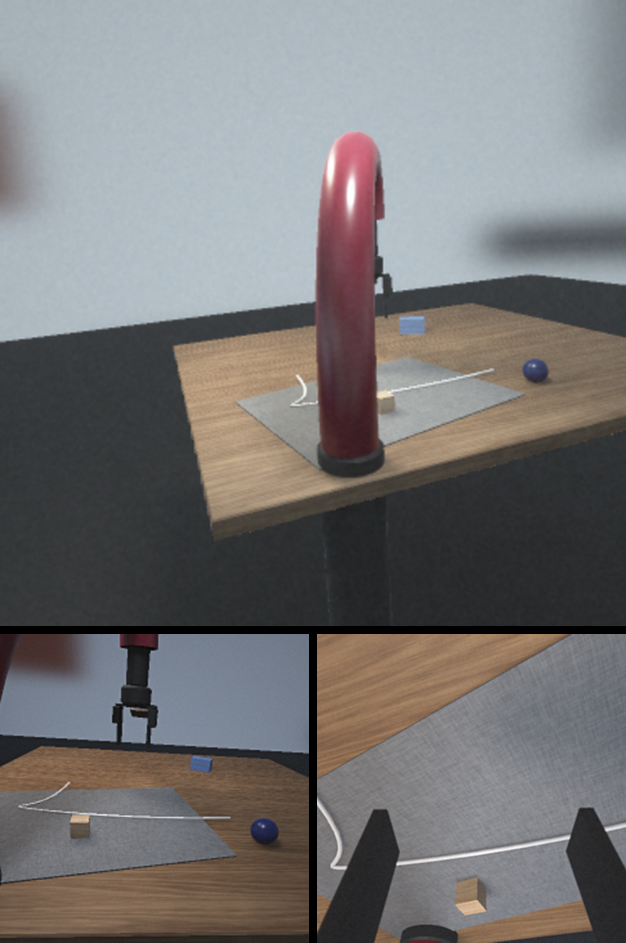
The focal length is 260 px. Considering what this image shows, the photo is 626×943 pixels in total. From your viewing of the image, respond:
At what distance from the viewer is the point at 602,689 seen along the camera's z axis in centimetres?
16.8

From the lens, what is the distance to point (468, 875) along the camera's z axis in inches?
12.05

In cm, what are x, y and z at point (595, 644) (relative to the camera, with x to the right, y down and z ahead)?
(7.2, -8.4, 15.2)

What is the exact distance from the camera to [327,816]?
0.243 metres

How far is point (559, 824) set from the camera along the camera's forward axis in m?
0.249

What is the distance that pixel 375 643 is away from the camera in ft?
0.517

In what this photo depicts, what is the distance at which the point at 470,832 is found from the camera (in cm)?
25.9

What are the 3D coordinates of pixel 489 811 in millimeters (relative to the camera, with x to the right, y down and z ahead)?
(17, 21, 240)

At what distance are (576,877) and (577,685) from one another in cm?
12.7

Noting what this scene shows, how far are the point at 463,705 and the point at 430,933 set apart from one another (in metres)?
0.338

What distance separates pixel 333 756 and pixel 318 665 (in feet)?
0.222

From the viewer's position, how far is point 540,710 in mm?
179

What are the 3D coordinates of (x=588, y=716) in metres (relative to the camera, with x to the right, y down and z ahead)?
(0.081, -0.050, 0.180)

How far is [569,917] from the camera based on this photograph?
14.75 inches

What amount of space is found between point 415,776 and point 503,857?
13.4cm

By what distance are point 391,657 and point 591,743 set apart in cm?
14.9

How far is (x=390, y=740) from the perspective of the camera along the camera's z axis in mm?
196
